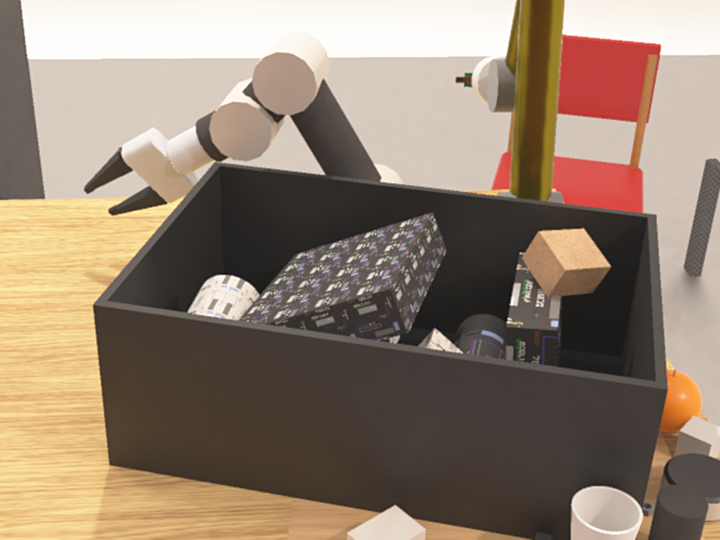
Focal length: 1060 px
the cube near <700, 438> z distance from camera - 126 centimeters
camera depth of the can near <705, 481> - 120 centimeters
extra depth of the spot at <174, 190> over the spot at <641, 330> - 32 centimeters
camera range to the box near <566, 261> - 127 centimeters
measured depth of the spot at <139, 464> - 123 centimeters
distance camera to the spot at <539, 357> - 125 centimeters
the spot at <616, 360> observed depth - 147 centimeters
